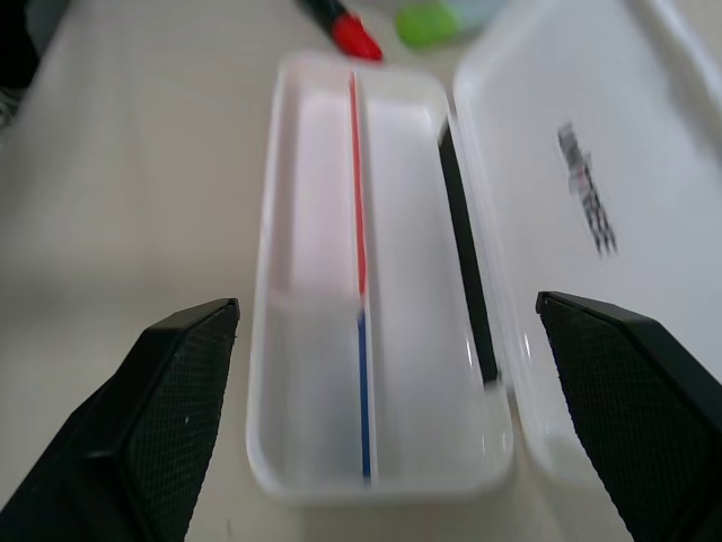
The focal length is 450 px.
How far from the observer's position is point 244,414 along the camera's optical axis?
0.15 meters

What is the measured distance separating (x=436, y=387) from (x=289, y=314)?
6.1 centimetres

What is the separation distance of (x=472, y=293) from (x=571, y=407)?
9.6 cm

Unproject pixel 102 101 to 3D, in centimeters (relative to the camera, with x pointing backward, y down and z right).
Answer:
(-20.6, -8.0, -11.8)

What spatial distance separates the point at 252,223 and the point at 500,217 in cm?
10.3

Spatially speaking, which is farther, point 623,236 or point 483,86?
point 483,86

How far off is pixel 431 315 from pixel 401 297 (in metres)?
0.01

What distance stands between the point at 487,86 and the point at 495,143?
0.04m

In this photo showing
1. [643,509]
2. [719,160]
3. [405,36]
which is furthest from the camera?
[405,36]

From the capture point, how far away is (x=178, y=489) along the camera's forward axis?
68mm

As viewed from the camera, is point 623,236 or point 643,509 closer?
point 643,509

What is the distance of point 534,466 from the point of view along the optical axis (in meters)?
0.16

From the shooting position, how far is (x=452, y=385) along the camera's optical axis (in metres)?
0.17

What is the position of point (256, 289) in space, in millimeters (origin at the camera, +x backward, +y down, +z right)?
(-168, 7, -37)

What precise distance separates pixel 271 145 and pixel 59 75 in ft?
0.35

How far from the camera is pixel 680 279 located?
120 millimetres

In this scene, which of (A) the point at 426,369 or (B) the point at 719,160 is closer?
(B) the point at 719,160

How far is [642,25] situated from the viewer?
0.15 m

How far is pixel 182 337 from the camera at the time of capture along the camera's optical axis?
71mm

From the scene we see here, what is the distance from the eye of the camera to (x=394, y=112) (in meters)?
0.23

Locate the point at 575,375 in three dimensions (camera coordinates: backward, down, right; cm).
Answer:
(-8.7, 2.0, 4.4)

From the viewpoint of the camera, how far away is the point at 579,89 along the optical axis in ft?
0.54

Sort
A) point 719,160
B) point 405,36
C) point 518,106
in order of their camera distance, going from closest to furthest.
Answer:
point 719,160 → point 518,106 → point 405,36
